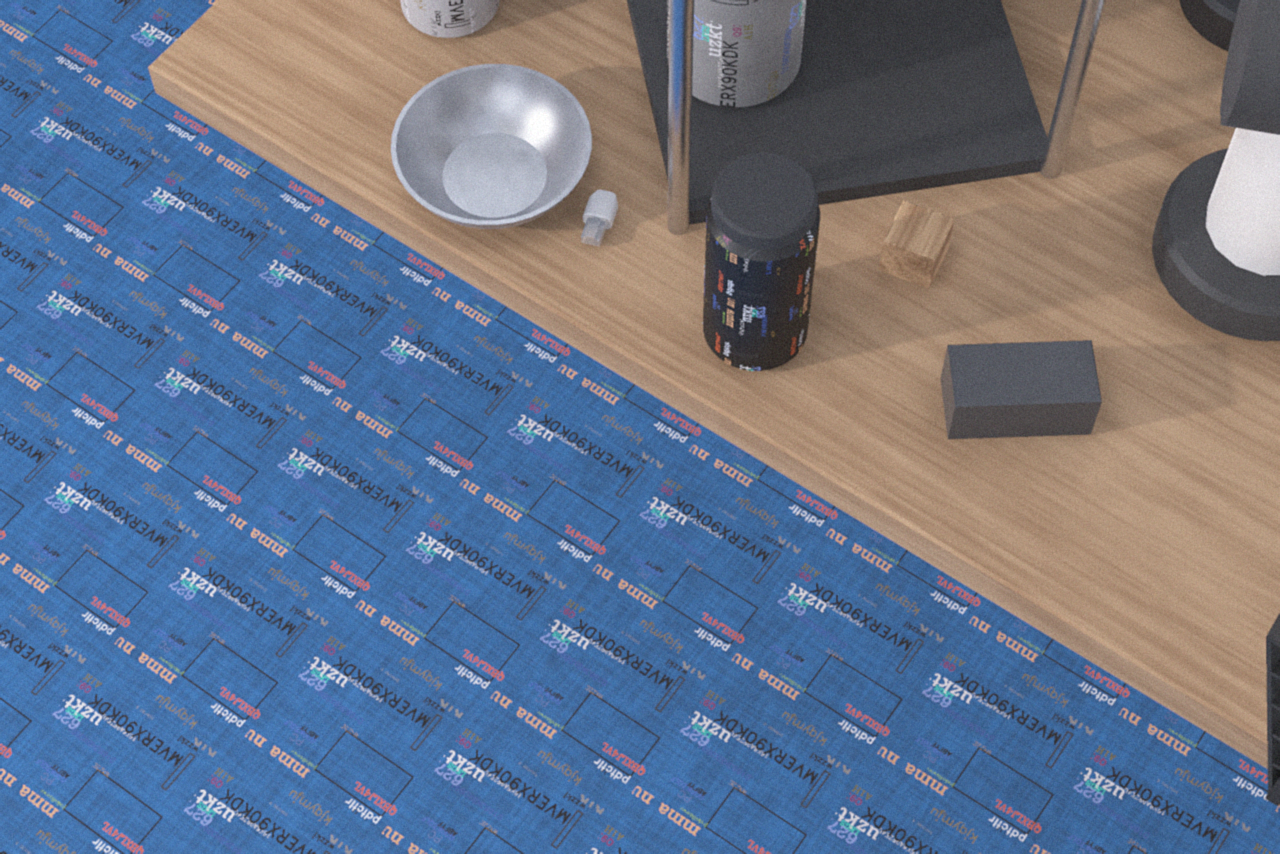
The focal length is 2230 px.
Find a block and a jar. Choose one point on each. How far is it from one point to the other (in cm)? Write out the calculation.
Block: at (1020, 389), depth ≈ 126.2 cm
Jar: at (760, 260), depth ≈ 120.9 cm
Gap in the image plane ≈ 16.5 cm
Depth gap = 126.2 - 120.9 = 5.3 cm
Straight-line distance = sqrt(gap in the image plane^2 + depth gap^2) = sqrt(16.5^2 + 5.3^2) = 17.3 cm
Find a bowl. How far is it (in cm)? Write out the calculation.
Position in the image: (491, 145)
Edges: (391, 146), (590, 146)
Size in pixels = 590 - 391 = 199 px
Real size ≈ 12.1 cm
Distance from the camera = focal length * real size / size in pixels = 2230 * 12.1 / 199 = 135.6 cm
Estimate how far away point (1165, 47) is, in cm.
143.5
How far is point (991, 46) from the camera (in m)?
1.419
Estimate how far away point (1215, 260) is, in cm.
131.1
